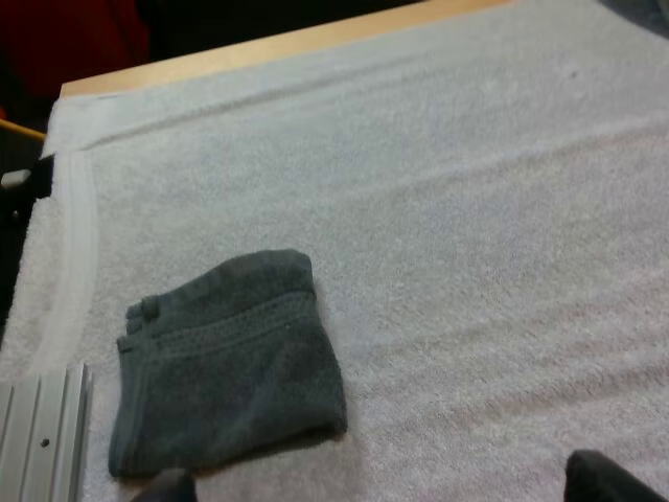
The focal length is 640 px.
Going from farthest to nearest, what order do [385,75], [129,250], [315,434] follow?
[385,75] > [129,250] > [315,434]

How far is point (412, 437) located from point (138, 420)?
17.3cm

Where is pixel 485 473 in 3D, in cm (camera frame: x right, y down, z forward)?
(7.8, 12.1, 36.6)

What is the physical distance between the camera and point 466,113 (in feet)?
1.967

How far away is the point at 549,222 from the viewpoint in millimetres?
492

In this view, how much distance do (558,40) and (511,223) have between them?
26.7 cm

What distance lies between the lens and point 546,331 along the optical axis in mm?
425

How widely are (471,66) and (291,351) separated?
383 mm

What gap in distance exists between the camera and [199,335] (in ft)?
1.445

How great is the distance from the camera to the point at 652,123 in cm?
55.1

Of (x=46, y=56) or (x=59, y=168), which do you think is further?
(x=46, y=56)

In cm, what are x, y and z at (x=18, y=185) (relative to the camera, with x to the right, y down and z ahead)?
(-32.8, -7.6, 63.7)

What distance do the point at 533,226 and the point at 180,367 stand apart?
28.0 cm

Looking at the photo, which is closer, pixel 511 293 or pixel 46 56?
pixel 511 293

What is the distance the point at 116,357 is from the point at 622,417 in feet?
1.116

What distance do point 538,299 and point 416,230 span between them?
113mm

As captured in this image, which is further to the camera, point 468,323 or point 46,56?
point 46,56

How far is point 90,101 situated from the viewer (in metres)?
0.718

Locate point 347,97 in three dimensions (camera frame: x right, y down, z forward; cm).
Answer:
(-0.1, -16.7, 64.6)

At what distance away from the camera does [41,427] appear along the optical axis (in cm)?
43.1

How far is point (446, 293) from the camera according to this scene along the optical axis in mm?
459

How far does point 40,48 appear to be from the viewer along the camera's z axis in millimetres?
1405

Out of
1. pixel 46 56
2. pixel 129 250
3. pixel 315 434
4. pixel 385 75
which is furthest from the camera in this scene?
pixel 46 56
